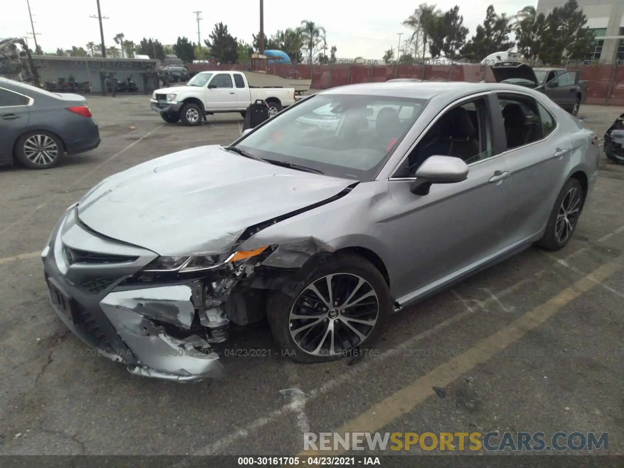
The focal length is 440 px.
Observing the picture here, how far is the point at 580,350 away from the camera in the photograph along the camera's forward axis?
116 inches

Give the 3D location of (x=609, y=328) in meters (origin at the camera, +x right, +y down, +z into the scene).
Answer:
(2.16, 0.68, 3.22)

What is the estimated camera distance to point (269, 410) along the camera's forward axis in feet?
7.76

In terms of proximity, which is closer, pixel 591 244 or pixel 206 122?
pixel 591 244

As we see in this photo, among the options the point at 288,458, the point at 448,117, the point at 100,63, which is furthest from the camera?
the point at 100,63

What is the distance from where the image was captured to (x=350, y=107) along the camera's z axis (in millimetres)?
3395

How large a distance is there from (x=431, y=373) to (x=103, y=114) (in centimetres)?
1835

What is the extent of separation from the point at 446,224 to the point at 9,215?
5064 millimetres

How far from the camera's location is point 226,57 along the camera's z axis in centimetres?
6128

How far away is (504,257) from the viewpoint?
3.67m

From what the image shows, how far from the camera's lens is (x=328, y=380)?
259 cm

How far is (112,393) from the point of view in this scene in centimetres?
244

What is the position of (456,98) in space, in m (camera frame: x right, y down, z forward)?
(1.03, -0.96, 3.16)

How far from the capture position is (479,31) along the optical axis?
138 feet

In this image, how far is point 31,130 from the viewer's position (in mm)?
7469

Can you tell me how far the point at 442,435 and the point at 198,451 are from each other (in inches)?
47.7

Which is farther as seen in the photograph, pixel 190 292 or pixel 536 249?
pixel 536 249

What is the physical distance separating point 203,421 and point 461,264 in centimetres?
206

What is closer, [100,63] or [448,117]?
[448,117]

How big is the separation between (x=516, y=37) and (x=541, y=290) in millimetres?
39138

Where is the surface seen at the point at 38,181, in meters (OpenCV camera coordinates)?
(-4.28, -0.82, 6.93)

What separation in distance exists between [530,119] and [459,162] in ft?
5.41

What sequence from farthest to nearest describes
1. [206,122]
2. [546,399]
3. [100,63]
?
[100,63] > [206,122] > [546,399]
